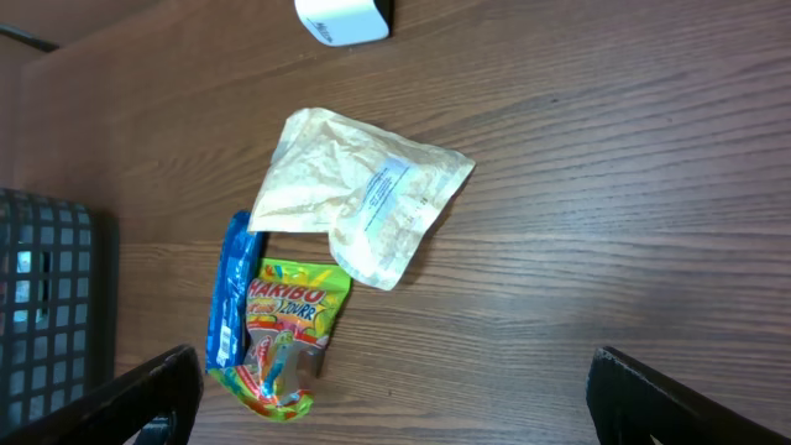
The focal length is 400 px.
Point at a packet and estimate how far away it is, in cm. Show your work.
Location: (361, 184)
Edges: (333, 257), (385, 131)
Size in pixels = √((385 - 333)² + (257 - 131)²) = 136 px
Actual size ≈ 13.6 cm
Depth = focal length · actual size / size in pixels = 400 · 13.6 / 136 = 40.0 cm
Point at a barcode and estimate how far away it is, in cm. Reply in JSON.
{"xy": [224, 352], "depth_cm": 46.3}
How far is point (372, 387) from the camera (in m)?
0.40
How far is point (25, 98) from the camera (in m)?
0.81
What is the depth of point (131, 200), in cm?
61.2
